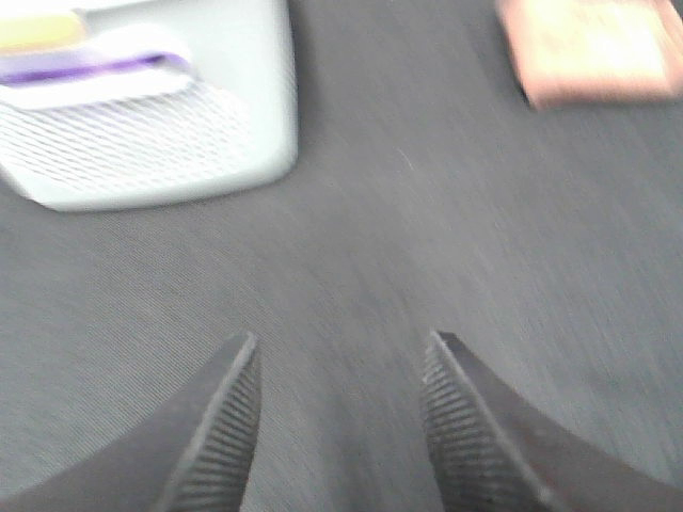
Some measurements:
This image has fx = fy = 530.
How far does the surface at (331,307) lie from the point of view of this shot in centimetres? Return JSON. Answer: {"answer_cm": 38.7}
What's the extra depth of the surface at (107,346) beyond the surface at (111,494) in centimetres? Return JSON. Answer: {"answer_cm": 31.5}
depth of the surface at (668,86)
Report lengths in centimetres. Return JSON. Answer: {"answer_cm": 48.3}
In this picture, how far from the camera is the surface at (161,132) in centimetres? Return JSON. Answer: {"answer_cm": 37.4}
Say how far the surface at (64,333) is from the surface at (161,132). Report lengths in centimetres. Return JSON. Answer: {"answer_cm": 16.1}
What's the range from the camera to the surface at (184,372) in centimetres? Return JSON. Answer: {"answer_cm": 36.3}
